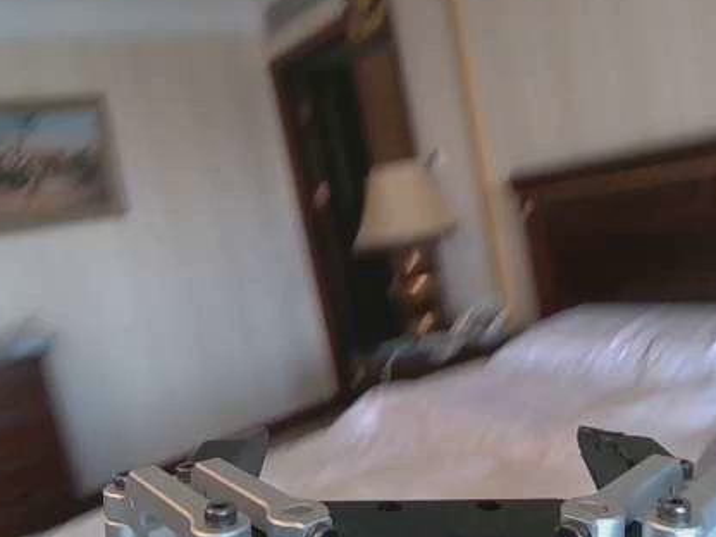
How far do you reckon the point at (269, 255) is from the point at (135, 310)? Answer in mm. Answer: about 815 mm
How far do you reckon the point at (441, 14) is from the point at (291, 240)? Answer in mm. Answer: about 1690 mm
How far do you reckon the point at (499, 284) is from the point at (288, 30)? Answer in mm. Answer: about 1972 mm
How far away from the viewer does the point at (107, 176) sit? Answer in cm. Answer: about 348.4 cm
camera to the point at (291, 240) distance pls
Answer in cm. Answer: about 404.7 cm
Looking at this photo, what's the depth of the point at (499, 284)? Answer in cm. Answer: about 273.3 cm
